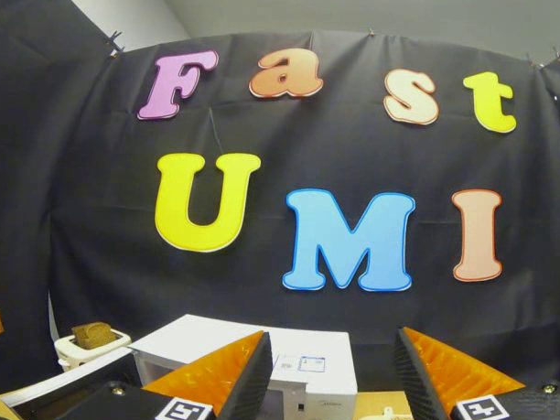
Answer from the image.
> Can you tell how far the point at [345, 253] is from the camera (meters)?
0.692 meters
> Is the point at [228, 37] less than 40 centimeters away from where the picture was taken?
No
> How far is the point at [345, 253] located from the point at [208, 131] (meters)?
0.542 meters
